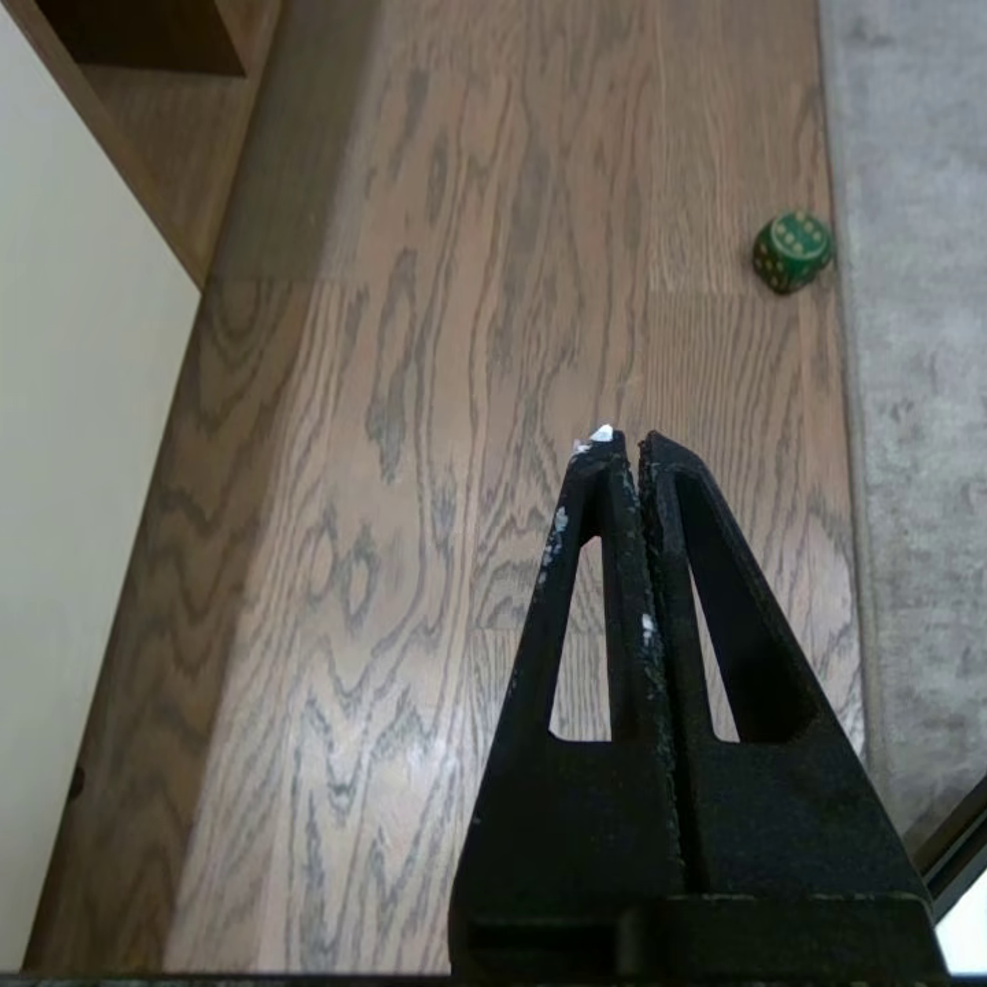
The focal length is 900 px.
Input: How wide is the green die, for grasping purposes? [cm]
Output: about 6.5 cm
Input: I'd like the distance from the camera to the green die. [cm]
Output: about 73.4 cm
